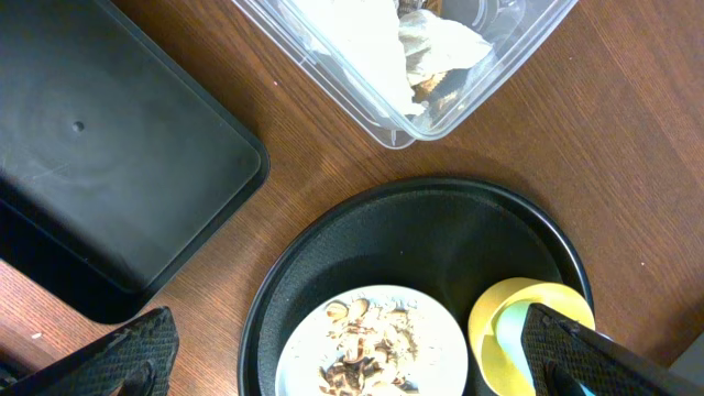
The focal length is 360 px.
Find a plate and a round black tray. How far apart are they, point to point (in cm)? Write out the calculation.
Plate: pixel (438, 375), depth: about 36.4 cm
Round black tray: pixel (441, 235), depth: about 34.8 cm
Difference across the image: about 14.5 cm
Depth difference = 36.4 - 34.8 = 1.6 cm
Distance = sqrt(difference across the image^2 + depth difference^2) = sqrt(14.5^2 + 1.6^2) = 14.6 cm
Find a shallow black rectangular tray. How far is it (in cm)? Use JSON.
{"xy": [133, 163], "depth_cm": 29.1}
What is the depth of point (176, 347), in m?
0.10
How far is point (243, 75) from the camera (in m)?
0.30
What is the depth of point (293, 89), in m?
0.31
